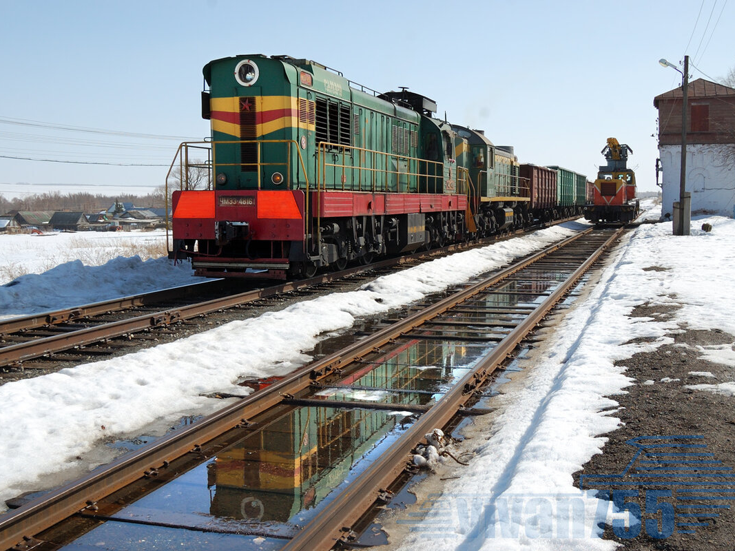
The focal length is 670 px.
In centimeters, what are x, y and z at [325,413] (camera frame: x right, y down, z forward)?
(-35, 114, 550)

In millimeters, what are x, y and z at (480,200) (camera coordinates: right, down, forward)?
(4052, -2709, 24090)

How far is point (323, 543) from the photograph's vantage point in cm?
320

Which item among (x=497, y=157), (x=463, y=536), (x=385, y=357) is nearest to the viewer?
(x=463, y=536)

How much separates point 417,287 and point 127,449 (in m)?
8.57

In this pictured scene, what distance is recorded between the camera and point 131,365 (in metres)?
6.10

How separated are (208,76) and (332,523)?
10.7 meters

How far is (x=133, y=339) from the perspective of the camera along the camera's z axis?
8.03m

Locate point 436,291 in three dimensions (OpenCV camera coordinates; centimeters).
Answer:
(132, 31, 1282)

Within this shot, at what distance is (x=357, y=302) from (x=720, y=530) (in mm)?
7528

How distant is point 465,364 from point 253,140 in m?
6.83

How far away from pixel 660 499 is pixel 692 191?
1763 inches

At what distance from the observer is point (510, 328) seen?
909 cm

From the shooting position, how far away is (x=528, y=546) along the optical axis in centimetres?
298

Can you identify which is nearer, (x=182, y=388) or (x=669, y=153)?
(x=182, y=388)

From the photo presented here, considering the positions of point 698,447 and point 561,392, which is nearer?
point 698,447

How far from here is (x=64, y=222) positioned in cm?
7457

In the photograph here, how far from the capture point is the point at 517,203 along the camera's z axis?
110 ft

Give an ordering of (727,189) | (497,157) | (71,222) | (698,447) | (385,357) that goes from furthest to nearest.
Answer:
(71,222) > (727,189) > (497,157) > (385,357) > (698,447)

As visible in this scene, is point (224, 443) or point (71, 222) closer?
point (224, 443)

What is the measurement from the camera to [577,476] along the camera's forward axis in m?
3.76

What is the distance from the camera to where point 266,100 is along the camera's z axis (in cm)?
1190

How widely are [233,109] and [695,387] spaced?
926 centimetres
